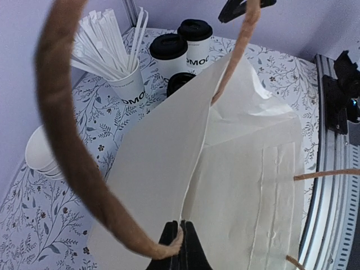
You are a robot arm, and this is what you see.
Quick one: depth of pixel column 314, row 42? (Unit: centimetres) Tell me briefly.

The distance from the camera to pixel column 314, row 42 is 49 cm.

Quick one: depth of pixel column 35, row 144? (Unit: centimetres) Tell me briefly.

The distance from the camera to pixel column 35, row 144 is 27 cm.

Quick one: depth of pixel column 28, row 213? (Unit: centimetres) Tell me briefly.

The distance from the camera to pixel column 28, row 213 is 36 cm.

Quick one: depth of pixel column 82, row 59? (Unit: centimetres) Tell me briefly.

The distance from the camera to pixel column 82, row 59 is 30 cm.

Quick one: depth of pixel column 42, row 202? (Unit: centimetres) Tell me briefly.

The distance from the camera to pixel column 42, row 202 is 37 cm.

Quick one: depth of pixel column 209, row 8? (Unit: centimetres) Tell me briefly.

The distance from the camera to pixel column 209, row 8 is 56 cm.

